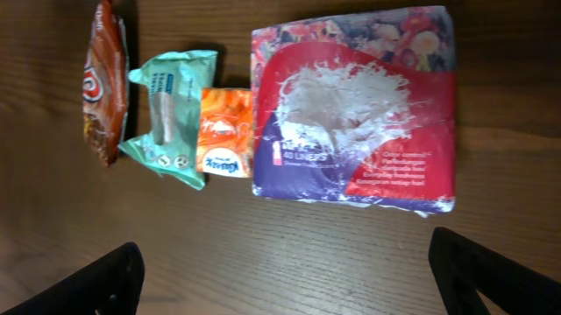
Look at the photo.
Putting the purple package and the teal packet at pixel x=176, y=73 in a lunchbox without changing their sideways order in the image, on which side does the purple package end up: left or right?
(1) left
(2) right
=> (2) right
Suppose a detector swapped the horizontal pixel positions of the purple package and the teal packet at pixel x=176, y=73, with x growing rightward. Would the x-value it gives the teal packet at pixel x=176, y=73 be too large or too small?
(1) too large
(2) too small
=> (1) too large
